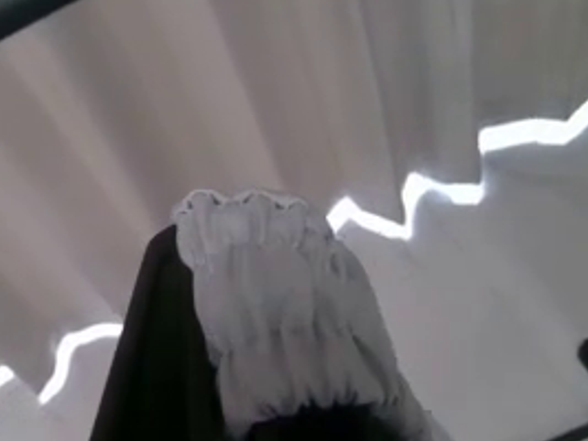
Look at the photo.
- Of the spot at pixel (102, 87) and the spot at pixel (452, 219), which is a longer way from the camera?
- the spot at pixel (452, 219)
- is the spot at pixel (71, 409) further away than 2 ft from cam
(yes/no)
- yes
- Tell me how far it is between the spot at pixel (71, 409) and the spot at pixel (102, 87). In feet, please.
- 2 ft
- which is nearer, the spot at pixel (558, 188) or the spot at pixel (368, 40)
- the spot at pixel (368, 40)
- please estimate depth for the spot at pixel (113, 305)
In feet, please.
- 5 ft
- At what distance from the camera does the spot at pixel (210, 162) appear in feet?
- 4 ft
